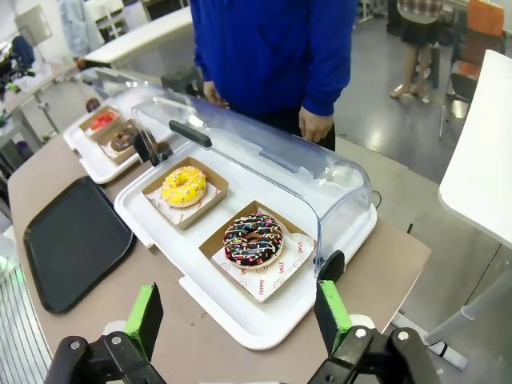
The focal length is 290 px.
### Looking at the yellow donut, how wide is it? Measure in cm. Use a full sentence.
Measured across, the yellow donut comes to 9.0 cm.

### The white tray at x=258, y=326 — depth? Measure in cm. Use a full sentence.
Measured from the camera, the white tray at x=258, y=326 is 37.7 cm away.

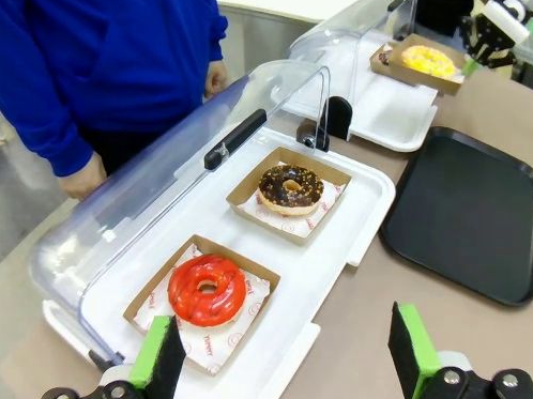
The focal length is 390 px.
### Looking at the donut at x=207, y=287, how wide is it? Measure in cm. Use a full sentence.
Measured across, the donut at x=207, y=287 comes to 9.0 cm.

### The donut at x=207, y=287 — depth? Measure in cm. Use a full sentence.
Measured from the camera, the donut at x=207, y=287 is 45.3 cm away.

